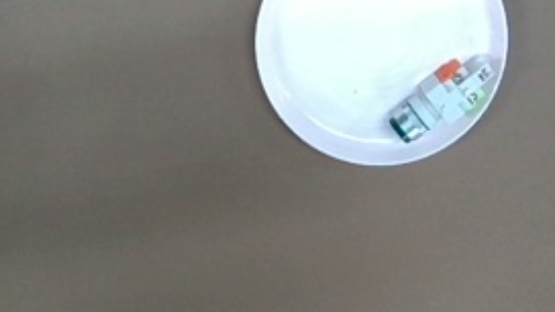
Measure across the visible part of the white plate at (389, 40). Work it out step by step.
True size ≈ 18.5 cm
Edge pixels: (256, 40), (507, 40)
Size in the image = 507 − 256 = 251 px
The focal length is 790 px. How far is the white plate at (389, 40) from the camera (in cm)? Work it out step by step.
Distance from the camera = focal length × true size ÷ size in the image = 790 × 18.5 ÷ 251 = 58.2 cm
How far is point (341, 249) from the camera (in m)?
0.636
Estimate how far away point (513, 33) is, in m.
0.593
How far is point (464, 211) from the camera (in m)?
0.627
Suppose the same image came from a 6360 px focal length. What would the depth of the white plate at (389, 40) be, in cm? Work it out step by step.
Distance from the camera = focal length × true size ÷ size in the image = 6360 × 18.5 ÷ 251 = 468.8 cm
